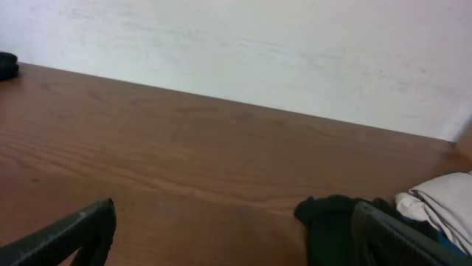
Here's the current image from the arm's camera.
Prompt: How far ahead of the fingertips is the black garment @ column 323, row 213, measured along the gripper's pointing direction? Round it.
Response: 15 centimeters

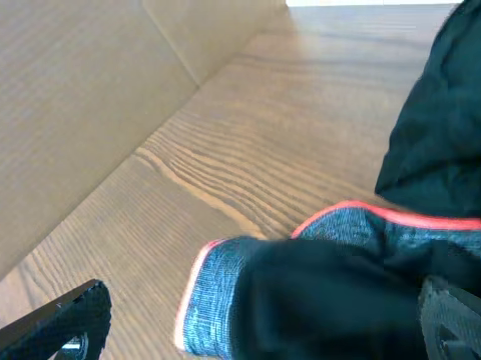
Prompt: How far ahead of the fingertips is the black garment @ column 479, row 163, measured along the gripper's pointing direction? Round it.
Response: 10 centimeters

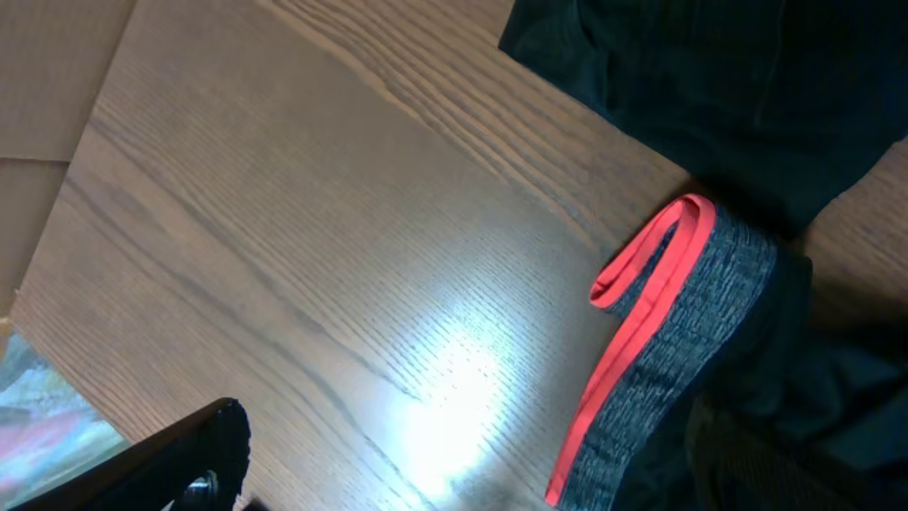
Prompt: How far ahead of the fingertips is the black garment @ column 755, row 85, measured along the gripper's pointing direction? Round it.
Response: 16 centimeters

